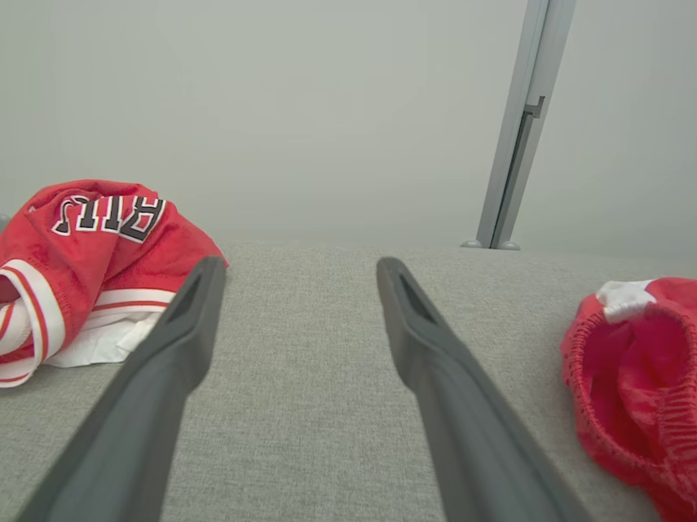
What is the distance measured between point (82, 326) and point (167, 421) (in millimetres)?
253

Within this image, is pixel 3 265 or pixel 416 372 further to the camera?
pixel 3 265

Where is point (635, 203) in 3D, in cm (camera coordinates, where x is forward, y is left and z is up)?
(72.5, -50.0, 10.0)

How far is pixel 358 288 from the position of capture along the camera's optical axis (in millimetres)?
360

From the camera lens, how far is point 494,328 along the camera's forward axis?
319mm

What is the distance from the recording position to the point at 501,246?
30.25 inches

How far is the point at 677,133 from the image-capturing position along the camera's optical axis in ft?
2.187

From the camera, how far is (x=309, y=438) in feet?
0.736

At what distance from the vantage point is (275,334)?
0.296 meters

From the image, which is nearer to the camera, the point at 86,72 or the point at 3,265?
the point at 3,265

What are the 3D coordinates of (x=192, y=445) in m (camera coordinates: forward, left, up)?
(0.214, 0.085, -0.102)

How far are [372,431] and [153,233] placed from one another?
20.6 centimetres

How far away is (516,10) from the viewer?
1.910ft

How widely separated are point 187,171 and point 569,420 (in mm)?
666

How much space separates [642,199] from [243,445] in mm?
789

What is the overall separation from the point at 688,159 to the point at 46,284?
900mm

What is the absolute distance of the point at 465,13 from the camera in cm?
58.3

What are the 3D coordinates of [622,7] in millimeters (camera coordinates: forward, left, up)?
(582, -400, 371)

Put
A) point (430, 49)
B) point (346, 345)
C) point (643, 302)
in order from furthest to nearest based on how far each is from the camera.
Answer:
point (430, 49) → point (346, 345) → point (643, 302)

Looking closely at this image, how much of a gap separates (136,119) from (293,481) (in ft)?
2.180

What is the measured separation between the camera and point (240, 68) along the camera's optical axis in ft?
2.011

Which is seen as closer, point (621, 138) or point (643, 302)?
point (643, 302)

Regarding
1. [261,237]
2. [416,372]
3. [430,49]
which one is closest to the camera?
[416,372]
